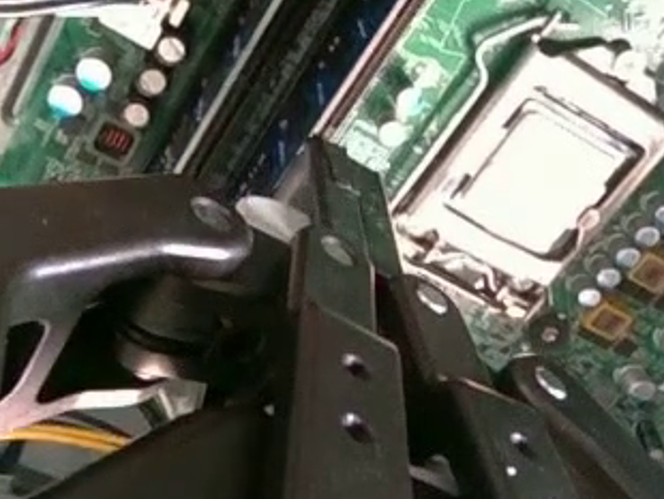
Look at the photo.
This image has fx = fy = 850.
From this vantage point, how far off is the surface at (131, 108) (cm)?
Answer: 19.0 cm
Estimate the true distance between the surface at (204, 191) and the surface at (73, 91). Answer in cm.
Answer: 8.6 cm
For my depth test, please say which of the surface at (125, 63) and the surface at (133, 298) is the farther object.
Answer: the surface at (125, 63)
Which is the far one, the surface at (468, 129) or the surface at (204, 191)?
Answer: the surface at (468, 129)
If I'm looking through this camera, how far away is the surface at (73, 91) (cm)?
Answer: 19.0 cm
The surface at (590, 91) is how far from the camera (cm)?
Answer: 20.4 cm
